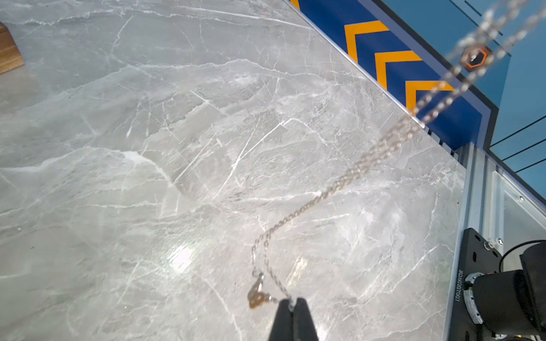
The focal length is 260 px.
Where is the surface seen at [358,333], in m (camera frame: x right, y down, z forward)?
(0.085, 0.150, 0.250)

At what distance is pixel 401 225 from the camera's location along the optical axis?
0.330 meters

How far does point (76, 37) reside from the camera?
11.29 inches

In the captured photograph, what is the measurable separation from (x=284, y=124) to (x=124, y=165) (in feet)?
0.592

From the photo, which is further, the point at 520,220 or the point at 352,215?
the point at 520,220

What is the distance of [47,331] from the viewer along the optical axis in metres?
0.184

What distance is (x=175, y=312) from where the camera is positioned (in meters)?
0.211

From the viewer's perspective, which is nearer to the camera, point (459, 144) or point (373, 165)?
point (373, 165)

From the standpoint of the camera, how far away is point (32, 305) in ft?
0.616

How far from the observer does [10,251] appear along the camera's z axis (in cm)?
19.6

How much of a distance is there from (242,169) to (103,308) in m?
0.155

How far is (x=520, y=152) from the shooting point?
45.2cm

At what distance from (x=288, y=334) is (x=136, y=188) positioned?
0.210 m

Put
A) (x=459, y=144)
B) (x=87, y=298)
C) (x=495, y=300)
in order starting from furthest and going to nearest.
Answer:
(x=459, y=144), (x=495, y=300), (x=87, y=298)

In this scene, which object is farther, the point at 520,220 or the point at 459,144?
the point at 459,144

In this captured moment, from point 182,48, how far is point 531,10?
0.496 metres

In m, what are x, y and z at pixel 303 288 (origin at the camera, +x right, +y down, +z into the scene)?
(0.030, 0.107, 0.251)

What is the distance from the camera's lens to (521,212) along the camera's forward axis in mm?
439

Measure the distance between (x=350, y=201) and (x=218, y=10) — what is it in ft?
1.053

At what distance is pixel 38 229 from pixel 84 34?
19.9 cm

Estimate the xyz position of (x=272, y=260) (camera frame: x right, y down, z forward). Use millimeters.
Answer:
(0, 81, 252)

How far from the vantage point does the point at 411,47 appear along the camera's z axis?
461 mm

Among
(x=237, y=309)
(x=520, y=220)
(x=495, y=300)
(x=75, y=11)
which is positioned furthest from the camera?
(x=520, y=220)
